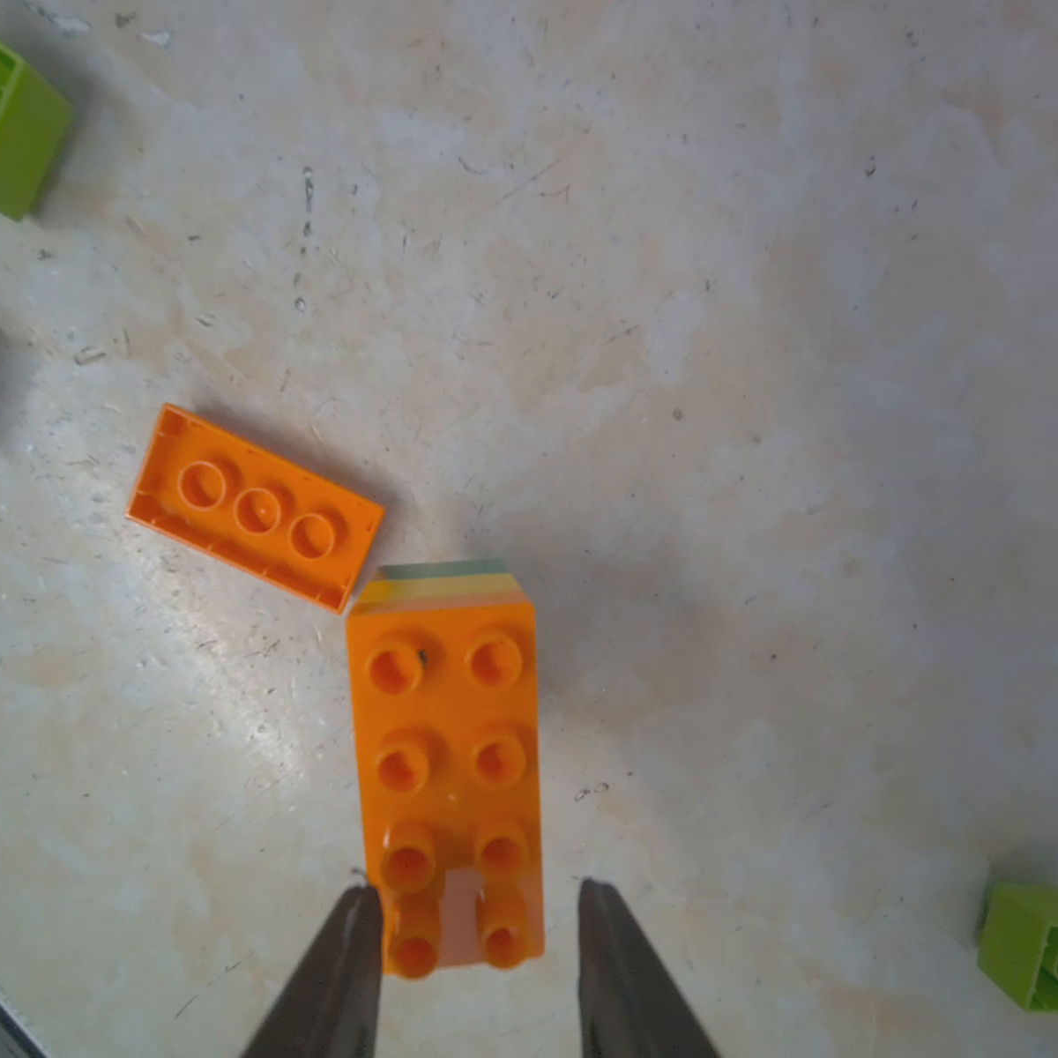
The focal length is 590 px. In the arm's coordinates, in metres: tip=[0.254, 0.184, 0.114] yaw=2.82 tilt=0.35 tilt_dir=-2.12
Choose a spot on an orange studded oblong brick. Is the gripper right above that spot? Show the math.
Orange studded oblong brick: pixel (447, 778)
Spot straight below the gripper: (480, 844)
Error right in the image: about -0.006 m
Error up in the image: about 0.012 m
Image right, in the arm's axes = (cos(yaw), sin(yaw)) = (cos(2.82), sin(2.82)) = (-0.949, 0.316)
Image up, in the arm's axes = (-sin(yaw), cos(yaw)) = (-0.316, -0.949)
Move = error right * image right + error up * image up = -0.006 * (-0.949, 0.316) + 0.012 * (-0.316, -0.949) = (0.002, -0.013) m
New position = tip + move = (0.254, 0.184) + (0.002, -0.013) = (0.256, 0.171) m
Distance to move = sqrt(0.002^2 + (-0.013)^2) = 0.013 m
Lined up (within 0.02 m)? 0.013 < 0.02, so yes
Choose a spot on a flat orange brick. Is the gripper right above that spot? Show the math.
Flat orange brick: pixel (256, 509)
Spot straight below the gripper: (480, 844)
Error right in the image: about -0.060 m
Error up in the image: about 0.055 m
Image right, in the arm's axes = (cos(yaw), sin(yaw)) = (cos(2.82), sin(2.82)) = (-0.949, 0.316)
Image up, in the arm's axes = (-sin(yaw), cos(yaw)) = (-0.316, -0.949)
Move = error right * image right + error up * image up = -0.060 * (-0.949, 0.316) + 0.055 * (-0.316, -0.949) = (0.040, -0.071) m
New position = tip + move = (0.254, 0.184) + (0.040, -0.071) = (0.294, 0.113) m
Distance to move = sqrt(0.040^2 + (-0.071)^2) = 0.081 m
Lined up (within 0.02 m)? 0.081 >= 0.02, so no
